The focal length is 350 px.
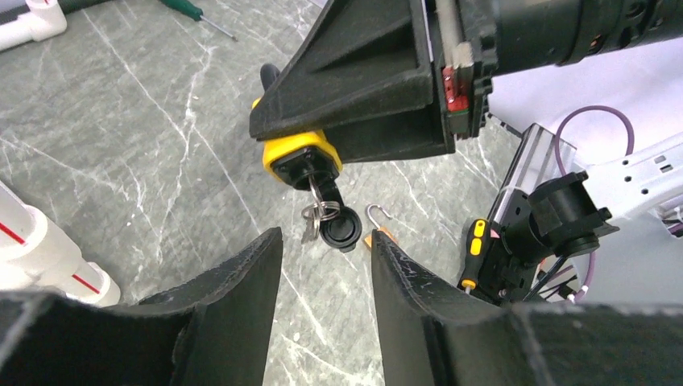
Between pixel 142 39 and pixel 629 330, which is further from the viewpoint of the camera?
pixel 142 39

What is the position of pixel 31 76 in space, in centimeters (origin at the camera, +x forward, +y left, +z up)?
(45.1, 40.6, 15.6)

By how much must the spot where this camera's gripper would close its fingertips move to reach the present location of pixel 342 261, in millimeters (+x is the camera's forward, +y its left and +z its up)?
(283, -9, -65)

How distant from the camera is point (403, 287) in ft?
0.28

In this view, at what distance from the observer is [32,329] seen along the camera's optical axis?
0.109ft

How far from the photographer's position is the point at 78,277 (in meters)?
0.26

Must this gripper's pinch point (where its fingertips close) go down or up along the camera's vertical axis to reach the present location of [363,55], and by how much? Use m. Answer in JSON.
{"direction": "up", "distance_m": 0.072}

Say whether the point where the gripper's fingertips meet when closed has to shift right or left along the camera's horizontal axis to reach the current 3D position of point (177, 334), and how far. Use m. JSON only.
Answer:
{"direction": "left", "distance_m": 0.020}

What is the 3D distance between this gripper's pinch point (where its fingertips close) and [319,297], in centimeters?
27.3

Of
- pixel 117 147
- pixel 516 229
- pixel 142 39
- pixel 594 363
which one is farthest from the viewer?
pixel 142 39

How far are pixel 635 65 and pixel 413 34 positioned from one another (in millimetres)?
603

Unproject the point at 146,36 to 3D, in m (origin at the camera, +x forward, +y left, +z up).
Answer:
(0.535, 0.301, 0.247)

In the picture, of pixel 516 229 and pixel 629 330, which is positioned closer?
pixel 629 330

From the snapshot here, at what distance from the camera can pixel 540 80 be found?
613mm

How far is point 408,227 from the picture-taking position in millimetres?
481

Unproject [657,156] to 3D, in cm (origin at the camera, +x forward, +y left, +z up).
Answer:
(33.4, -30.8, 3.8)

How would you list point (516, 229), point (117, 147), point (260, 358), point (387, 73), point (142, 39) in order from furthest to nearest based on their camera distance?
point (142, 39)
point (516, 229)
point (117, 147)
point (387, 73)
point (260, 358)

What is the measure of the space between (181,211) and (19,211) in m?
0.23

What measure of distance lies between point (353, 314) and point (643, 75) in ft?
1.86

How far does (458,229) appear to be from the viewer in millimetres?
501

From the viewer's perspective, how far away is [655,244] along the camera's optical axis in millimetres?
587

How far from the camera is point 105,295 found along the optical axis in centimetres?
31.1

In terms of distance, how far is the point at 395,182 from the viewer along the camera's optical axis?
0.51m

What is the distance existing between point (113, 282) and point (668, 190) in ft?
1.76

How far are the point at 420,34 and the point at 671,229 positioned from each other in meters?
0.76

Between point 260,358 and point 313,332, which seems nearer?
point 260,358

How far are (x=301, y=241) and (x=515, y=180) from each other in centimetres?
37.4
